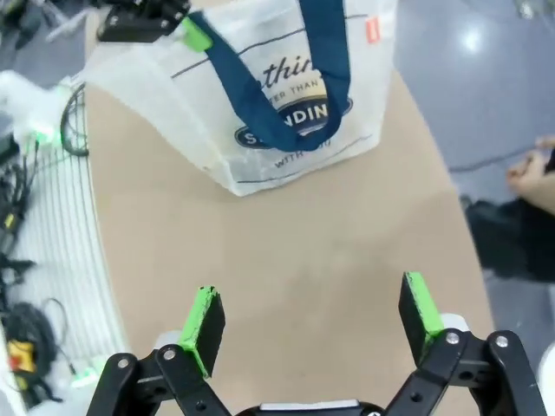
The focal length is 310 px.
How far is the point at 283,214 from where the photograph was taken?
48.5cm

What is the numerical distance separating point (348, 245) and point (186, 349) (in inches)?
15.65

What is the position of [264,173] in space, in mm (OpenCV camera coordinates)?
(-26, -58, 454)

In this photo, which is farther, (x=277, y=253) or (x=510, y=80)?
(x=510, y=80)

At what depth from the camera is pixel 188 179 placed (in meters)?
0.509

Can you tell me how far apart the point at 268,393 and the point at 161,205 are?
347mm

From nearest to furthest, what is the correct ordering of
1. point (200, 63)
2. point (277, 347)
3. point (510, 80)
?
point (200, 63)
point (277, 347)
point (510, 80)

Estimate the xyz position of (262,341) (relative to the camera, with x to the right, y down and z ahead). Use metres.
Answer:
(-0.030, 0.190, 0.443)

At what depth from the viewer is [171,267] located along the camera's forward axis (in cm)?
47.8

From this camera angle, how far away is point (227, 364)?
1.431 feet

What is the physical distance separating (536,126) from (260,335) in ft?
5.407

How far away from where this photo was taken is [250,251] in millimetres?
475

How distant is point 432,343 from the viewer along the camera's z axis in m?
0.086

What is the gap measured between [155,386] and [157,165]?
0.492 metres

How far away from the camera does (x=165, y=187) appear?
50.9 cm

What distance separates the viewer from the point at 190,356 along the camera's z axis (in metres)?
0.091

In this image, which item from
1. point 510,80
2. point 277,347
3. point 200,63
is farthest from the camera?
point 510,80

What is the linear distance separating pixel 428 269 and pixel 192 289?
0.370 meters

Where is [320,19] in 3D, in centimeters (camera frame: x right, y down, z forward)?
(3.4, -17.4, 24.4)

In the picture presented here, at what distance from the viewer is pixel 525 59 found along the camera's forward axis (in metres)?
1.264

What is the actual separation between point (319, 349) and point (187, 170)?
357 millimetres

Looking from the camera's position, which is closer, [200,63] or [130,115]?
[200,63]
